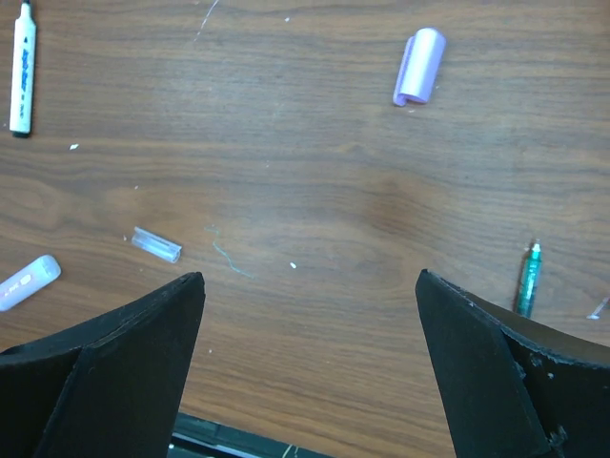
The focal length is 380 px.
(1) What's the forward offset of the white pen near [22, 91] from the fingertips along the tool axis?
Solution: ~205 mm.
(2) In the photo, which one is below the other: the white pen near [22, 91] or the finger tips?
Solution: The finger tips.
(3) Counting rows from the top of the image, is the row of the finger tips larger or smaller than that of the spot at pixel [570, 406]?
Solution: Smaller.
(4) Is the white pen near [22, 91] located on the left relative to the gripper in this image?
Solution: Yes.
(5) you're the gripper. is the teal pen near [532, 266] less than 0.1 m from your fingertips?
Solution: No.
